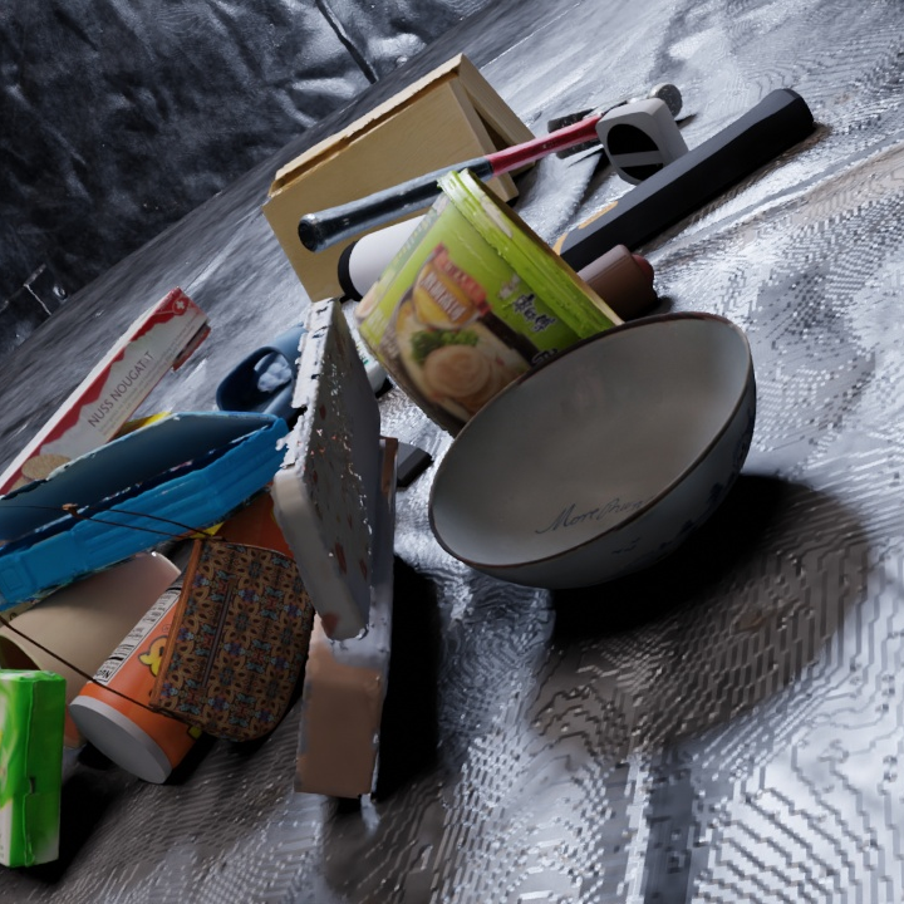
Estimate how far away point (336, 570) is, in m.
0.487
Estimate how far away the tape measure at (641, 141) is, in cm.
81.4
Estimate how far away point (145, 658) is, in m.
0.603
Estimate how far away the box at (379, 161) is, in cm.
113.7
